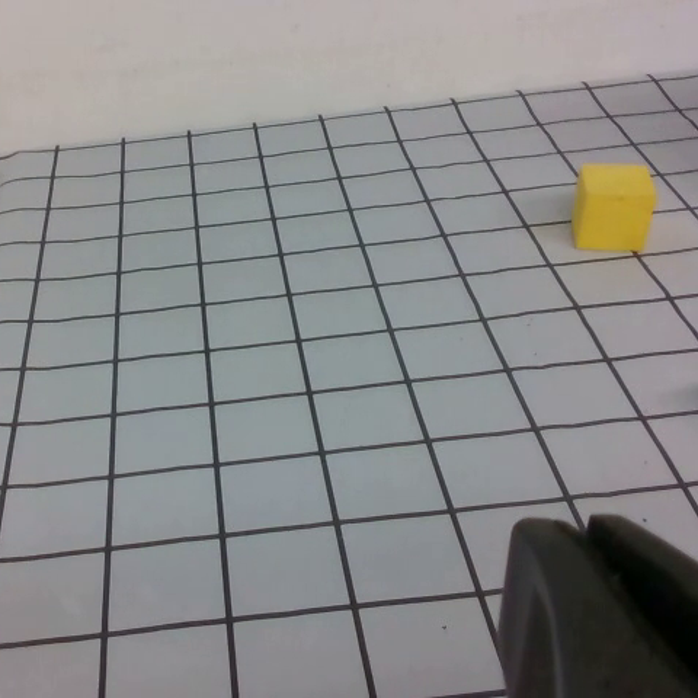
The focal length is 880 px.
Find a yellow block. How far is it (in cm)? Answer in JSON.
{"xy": [614, 207], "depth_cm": 53.1}
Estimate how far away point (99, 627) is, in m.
0.362
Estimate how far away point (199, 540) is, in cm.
39.3
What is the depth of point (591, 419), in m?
0.437
